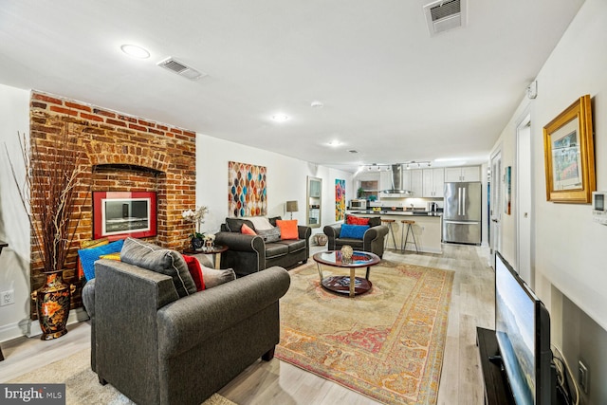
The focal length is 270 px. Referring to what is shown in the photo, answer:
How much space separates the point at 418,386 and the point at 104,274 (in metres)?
2.16

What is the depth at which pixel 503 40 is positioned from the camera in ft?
5.45

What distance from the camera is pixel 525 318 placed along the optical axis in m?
1.02

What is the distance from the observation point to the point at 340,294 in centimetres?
331

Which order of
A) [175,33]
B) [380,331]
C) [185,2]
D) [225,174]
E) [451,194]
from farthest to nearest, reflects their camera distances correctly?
[451,194]
[225,174]
[380,331]
[175,33]
[185,2]

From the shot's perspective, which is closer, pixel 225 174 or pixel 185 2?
pixel 185 2

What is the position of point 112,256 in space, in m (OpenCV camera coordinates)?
(-1.58, 0.45, 2.20)

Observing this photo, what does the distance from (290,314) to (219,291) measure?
1.44 metres

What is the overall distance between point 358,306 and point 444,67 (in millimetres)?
2451

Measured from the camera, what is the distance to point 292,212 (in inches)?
249

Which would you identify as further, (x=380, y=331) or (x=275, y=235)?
(x=275, y=235)

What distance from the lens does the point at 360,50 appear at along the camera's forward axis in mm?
1780

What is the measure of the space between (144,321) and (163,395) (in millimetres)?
383

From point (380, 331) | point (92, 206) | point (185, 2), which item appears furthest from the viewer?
point (92, 206)

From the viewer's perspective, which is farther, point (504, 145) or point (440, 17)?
point (504, 145)

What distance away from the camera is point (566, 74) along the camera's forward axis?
1579mm

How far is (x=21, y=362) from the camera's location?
6.68 feet

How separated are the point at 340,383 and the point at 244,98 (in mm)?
2565

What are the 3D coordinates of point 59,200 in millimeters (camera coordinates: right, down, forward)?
(-2317, -18, 2516)

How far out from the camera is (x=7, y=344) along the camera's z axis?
2283 mm

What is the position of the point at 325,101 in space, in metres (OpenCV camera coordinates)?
(0.23, -1.03, 2.73)

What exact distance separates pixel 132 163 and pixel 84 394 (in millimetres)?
2406

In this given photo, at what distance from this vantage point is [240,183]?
15.9ft
